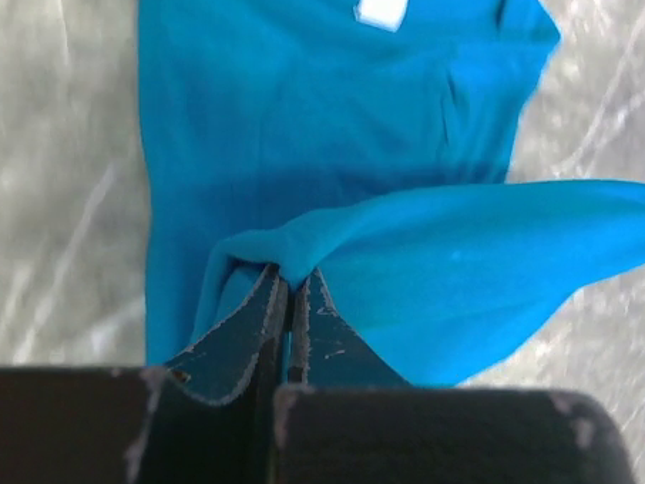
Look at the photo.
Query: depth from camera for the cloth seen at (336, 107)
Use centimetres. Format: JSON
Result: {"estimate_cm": 26.4}
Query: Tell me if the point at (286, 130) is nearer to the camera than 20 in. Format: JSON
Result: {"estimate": true}
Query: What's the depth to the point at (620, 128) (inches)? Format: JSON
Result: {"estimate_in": 16.2}
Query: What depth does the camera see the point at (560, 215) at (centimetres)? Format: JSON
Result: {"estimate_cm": 22.7}
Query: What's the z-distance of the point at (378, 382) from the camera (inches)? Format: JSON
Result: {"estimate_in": 3.1}
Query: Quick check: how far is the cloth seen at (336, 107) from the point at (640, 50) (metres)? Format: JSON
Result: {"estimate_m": 0.270}
